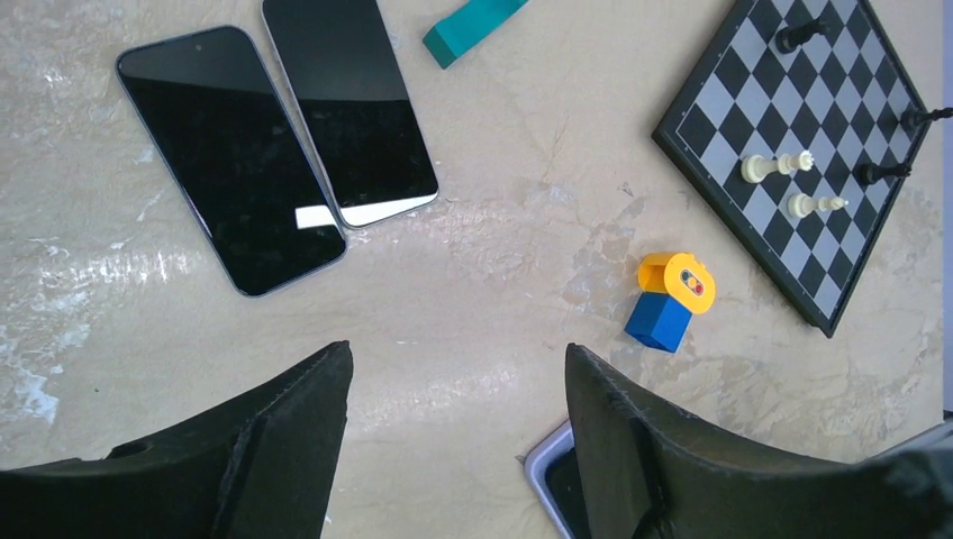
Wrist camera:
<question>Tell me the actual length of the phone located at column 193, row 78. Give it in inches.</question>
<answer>5.8in</answer>
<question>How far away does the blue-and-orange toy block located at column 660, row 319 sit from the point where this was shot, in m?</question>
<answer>0.389m</answer>
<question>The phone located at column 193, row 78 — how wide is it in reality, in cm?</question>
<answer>6.9cm</answer>
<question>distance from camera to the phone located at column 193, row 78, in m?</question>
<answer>0.265m</answer>
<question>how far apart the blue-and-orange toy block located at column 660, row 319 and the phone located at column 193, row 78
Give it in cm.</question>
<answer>35.9cm</answer>
